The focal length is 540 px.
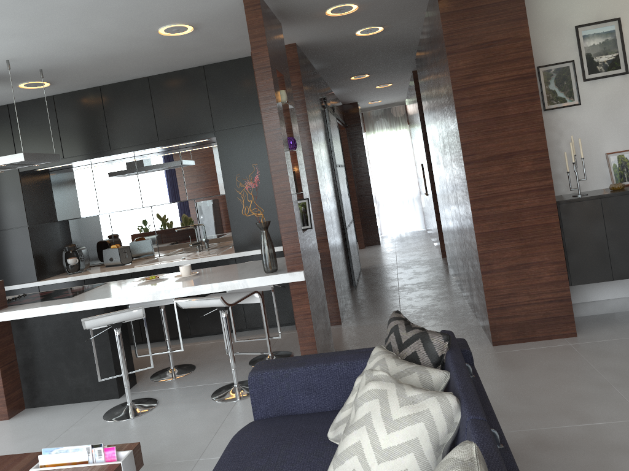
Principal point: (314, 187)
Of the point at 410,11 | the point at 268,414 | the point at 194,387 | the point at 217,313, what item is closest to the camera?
the point at 268,414

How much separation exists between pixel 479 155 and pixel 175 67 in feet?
9.44

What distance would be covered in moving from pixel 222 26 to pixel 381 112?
23.2 ft

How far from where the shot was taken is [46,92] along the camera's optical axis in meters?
5.18

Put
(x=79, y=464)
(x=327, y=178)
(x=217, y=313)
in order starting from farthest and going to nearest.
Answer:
1. (x=327, y=178)
2. (x=217, y=313)
3. (x=79, y=464)

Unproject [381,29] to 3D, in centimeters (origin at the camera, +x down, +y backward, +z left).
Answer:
(-141, -484, -59)

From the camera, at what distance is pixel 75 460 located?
2.20 metres

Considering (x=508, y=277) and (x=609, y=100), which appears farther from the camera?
(x=609, y=100)

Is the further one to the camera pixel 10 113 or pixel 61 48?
pixel 10 113

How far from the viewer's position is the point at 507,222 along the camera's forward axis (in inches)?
144

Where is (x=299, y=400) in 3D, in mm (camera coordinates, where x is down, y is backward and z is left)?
(959, -2438, 68)

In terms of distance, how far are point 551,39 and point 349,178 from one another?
559 centimetres

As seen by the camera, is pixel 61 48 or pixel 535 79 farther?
pixel 61 48

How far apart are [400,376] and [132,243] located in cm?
463

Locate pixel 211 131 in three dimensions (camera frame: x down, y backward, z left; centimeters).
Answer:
(-52, -510, 97)

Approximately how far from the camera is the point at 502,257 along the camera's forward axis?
12.1 ft

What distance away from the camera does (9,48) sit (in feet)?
12.3

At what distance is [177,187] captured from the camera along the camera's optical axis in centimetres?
567

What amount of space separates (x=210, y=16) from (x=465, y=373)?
2.92 m

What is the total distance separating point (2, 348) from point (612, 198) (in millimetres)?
4338

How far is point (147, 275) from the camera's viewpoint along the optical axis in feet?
17.2

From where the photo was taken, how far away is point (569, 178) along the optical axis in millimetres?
3817

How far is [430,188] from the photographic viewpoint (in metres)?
7.43
